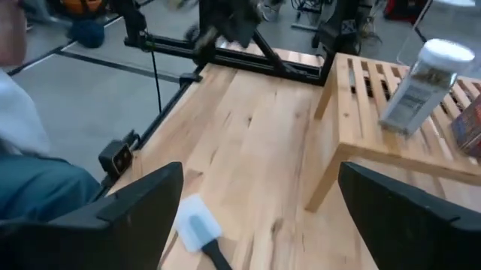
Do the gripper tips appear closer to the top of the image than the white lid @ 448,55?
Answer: No.
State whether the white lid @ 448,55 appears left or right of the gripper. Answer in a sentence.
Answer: To line up with the white lid @ 448,55, the gripper must shift right.
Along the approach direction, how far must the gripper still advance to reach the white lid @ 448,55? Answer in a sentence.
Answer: The forward distance from the fingertips along the tool axis to the white lid @ 448,55 is 15.7 centimeters.
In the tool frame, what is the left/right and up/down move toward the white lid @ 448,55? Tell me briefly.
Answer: You'd move 19.5 centimeters to the right and 4.5 centimeters up.
